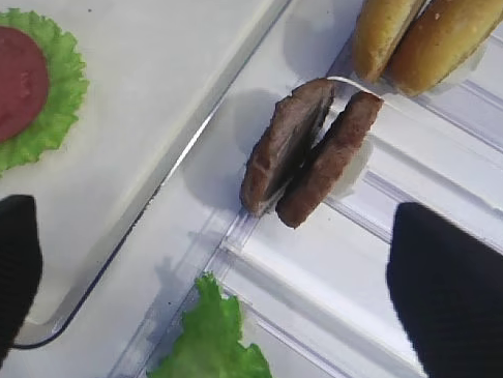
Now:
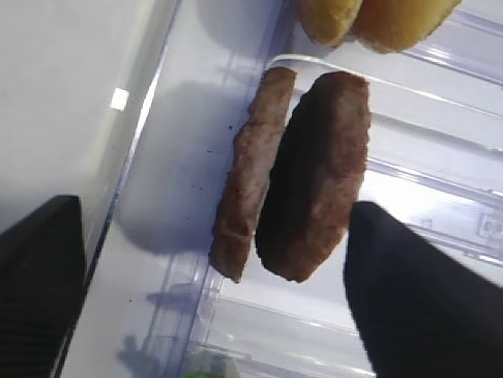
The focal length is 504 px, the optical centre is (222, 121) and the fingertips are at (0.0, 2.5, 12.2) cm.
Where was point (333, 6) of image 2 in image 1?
[371, 45]
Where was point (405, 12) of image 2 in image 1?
[423, 62]
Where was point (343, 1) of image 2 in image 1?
[377, 42]
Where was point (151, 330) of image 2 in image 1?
[184, 258]
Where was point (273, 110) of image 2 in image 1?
[308, 94]
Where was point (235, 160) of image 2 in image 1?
[273, 116]
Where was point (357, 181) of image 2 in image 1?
[352, 153]
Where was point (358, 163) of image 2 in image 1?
[356, 140]
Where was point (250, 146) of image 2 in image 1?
[285, 108]
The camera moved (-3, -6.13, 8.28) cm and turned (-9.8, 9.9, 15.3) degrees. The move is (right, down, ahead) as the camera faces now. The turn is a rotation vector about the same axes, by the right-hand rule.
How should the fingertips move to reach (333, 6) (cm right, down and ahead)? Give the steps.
Match in image 1: (371, 45)
Lens distortion: small
With the camera's turn undone = (371, 45) rotated by (9.8, -9.9, -15.3) degrees = (249, -68)
Parallax in x = 249 − 333 = -84 px
Pixels from centre = 249 − 222 = 27 px
Depth = (focal length × move right − pixels from centre × move ahead) / parallax = (504 × (-3) − 27 × 8.28) / (-84) = (-1512 − 223.56) / (-84) = -1735.56 / (-84) = 20.7 cm
Right of the camera = (x − centre x) × depth / focal length = (333 − 222) × 20.7 / 504 = 4.6 cm
Down from the camera = (y − centre y) × depth / focal length = (6 − 121) × 20.7 / 504 = -4.7 cm
From the fingertips = (right, down, depth) − fingertips = (4.6, -4.7, 20.7) − (0.0, 2.5, 12.2) = (4.6, -7.2, 8.5) cm
Between the fingers? no
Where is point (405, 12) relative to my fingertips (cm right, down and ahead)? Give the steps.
Match in image 1: (423, 62)
Lens distortion: small
With the camera's turn undone = (423, 62) rotated by (9.8, -9.9, -15.3) degrees = (301, -62)
Parallax in x = 301 − 405 = -104 px
Pixels from centre = 301 − 222 = 79 px
Depth = (focal length × move right − pixels from centre × move ahead) / parallax = (504 × (-3) − 79 × 8.28) / (-104) = (-1512 − 654.12) / (-104) = -2166.12 / (-104) = 20.8 cm
Right of the camera = (x − centre x) × depth / focal length = (405 − 222) × 20.8 / 504 = 7.6 cm
Down from the camera = (y − centre y) × depth / focal length = (12 − 121) × 20.8 / 504 = -4.5 cm
From the fingertips = (right, down, depth) − fingertips = (7.6, -4.5, 20.8) − (0.0, 2.5, 12.2) = (7.6, -7.0, 8.6) cm
Between the fingers? no
